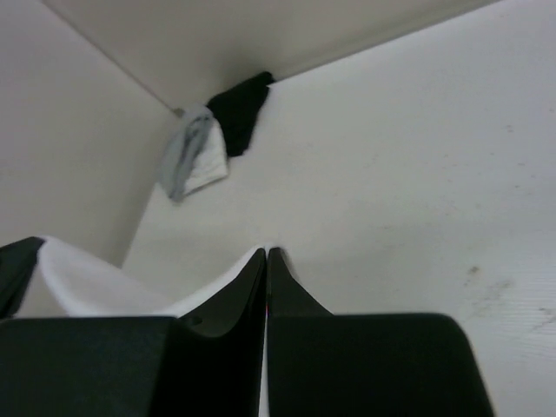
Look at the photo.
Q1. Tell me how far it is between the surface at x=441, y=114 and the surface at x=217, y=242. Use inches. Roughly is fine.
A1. 16 in

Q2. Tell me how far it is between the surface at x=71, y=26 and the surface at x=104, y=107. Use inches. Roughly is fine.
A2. 7 in

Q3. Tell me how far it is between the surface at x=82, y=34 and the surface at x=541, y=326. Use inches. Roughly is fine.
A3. 40 in

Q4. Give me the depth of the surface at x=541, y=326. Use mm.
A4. 309 mm

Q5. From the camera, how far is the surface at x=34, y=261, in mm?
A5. 323 mm

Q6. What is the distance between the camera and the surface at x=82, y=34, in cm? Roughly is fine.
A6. 81 cm

